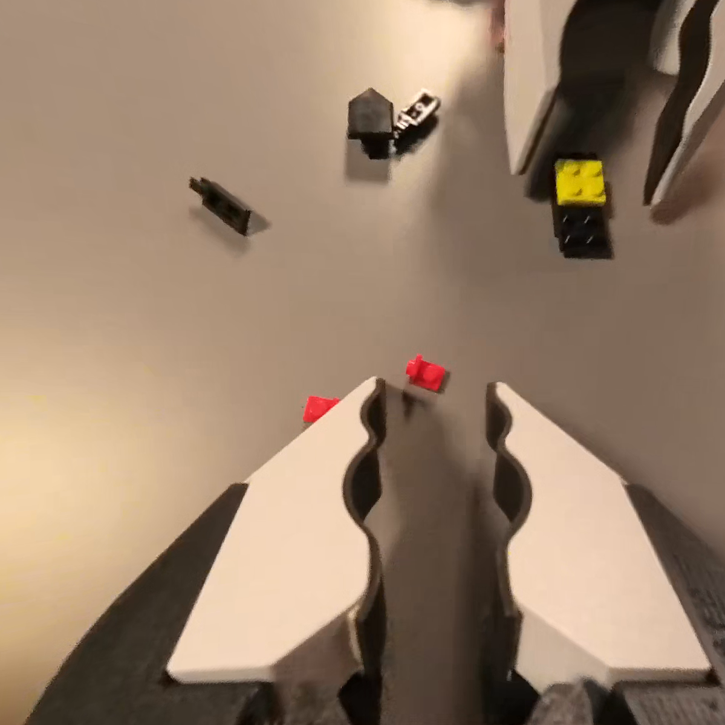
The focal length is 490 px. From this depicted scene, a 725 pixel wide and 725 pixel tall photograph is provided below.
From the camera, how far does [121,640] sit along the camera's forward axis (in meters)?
0.068

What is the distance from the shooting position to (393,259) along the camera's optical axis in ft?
0.567

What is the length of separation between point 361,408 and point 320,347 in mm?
48

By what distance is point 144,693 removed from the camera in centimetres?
6.0

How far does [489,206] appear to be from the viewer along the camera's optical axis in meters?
0.179

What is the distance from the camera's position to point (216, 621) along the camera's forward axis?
6.9cm

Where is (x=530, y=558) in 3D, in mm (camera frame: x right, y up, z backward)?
(27, -32, -71)

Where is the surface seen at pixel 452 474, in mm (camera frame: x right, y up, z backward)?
(29, -35, -145)

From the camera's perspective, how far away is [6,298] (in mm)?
173

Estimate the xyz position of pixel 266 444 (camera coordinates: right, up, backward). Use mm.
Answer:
(-27, -26, -152)

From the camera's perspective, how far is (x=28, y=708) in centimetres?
12.9

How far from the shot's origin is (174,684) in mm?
61

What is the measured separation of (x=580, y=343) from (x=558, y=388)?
0.061 ft

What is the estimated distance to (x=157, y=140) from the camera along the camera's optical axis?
0.631 feet
